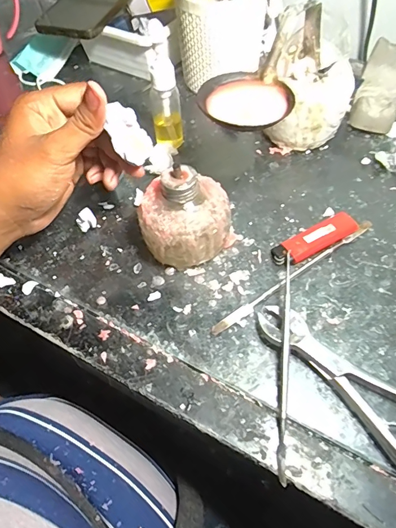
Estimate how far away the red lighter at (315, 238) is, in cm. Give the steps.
Edges: (274, 261), (353, 219)
Physical size ≈ 7.8 cm
Apparent size = √((353 - 274)² + (261 - 219)²) = 89 px
Focal length ≈ 410 px
Depth = focal length × physical size / apparent size = 410 × 7.8 / 89 = 35.9 cm
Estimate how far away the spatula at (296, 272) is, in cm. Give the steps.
Edges: (211, 334), (371, 223)
Physical size ≈ 16.0 cm
Apparent size = √((371 - 211)² + (334 - 223)²) = 195 px
Depth = focal length × physical size / apparent size = 410 × 16.0 / 195 = 33.6 cm
